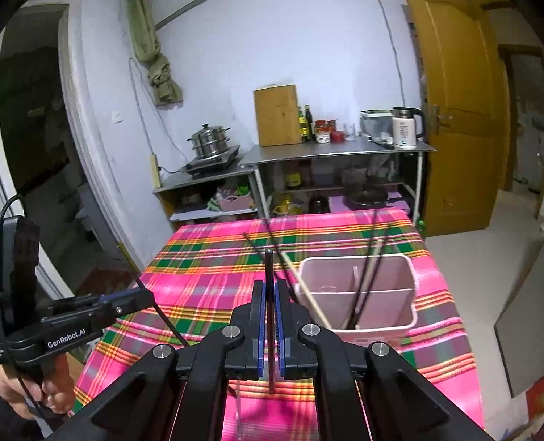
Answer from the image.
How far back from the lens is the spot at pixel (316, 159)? approximately 152.9 centimeters
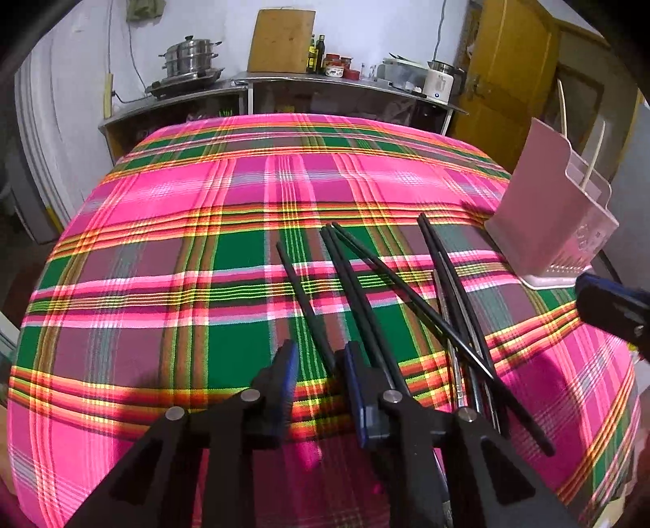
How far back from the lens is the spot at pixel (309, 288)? approximately 15.3 centimeters
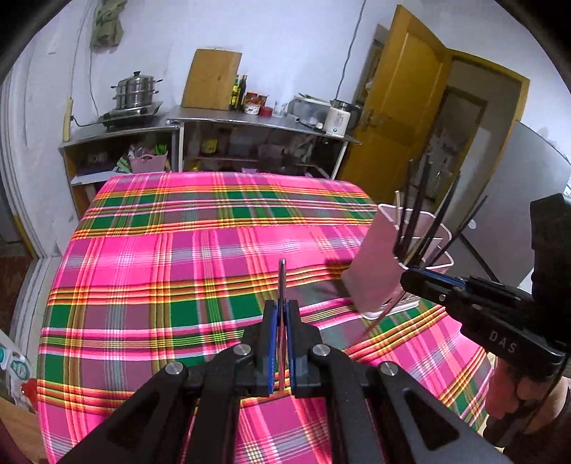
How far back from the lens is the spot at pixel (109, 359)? approximately 16.7 centimeters
